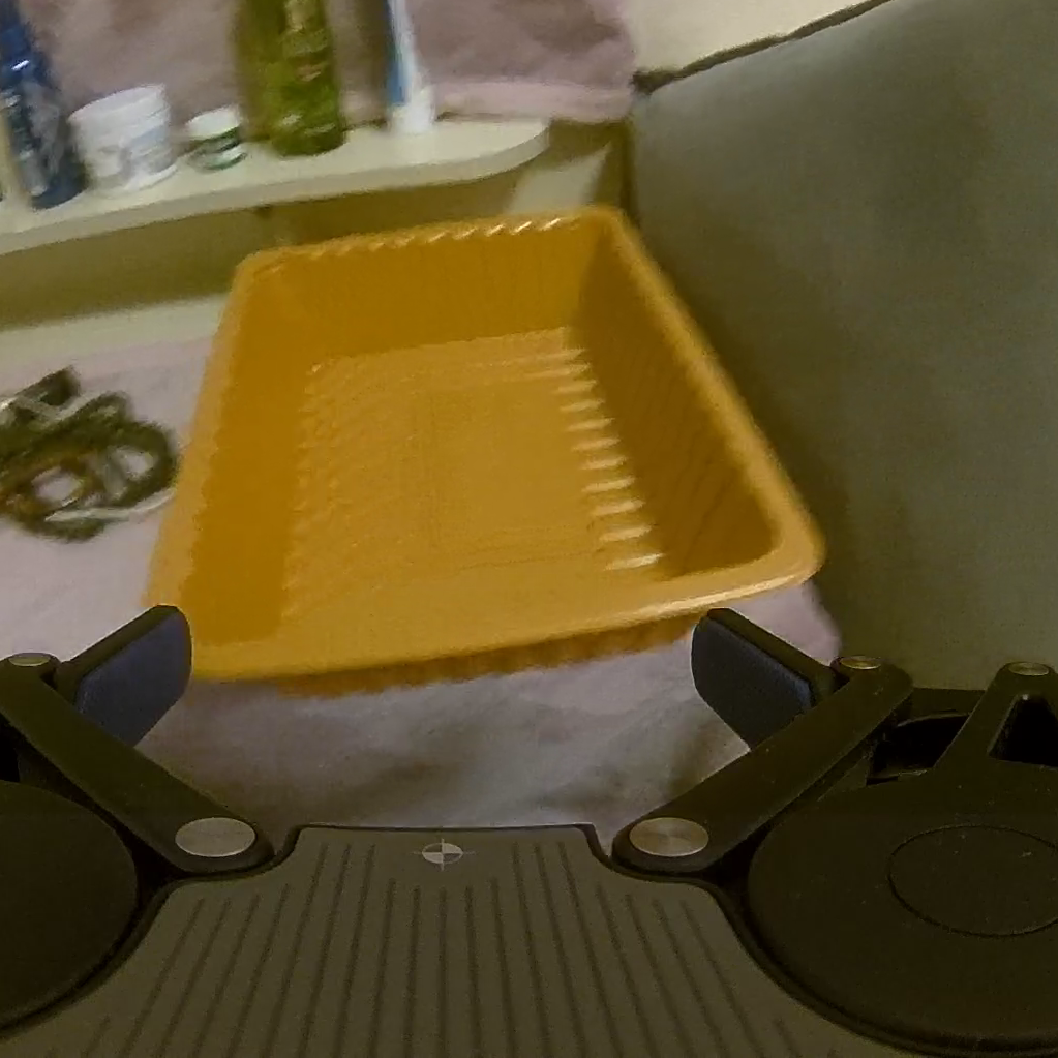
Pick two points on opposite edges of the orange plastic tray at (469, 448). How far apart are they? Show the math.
Real size ≈ 22.1 cm
Edge pixels: (178, 488), (745, 409)
Apparent size = √((745 − 178)² + (488 − 409)²) = 572 px
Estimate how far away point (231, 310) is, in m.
0.381
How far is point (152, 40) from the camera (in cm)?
42.9
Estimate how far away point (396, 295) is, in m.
0.431
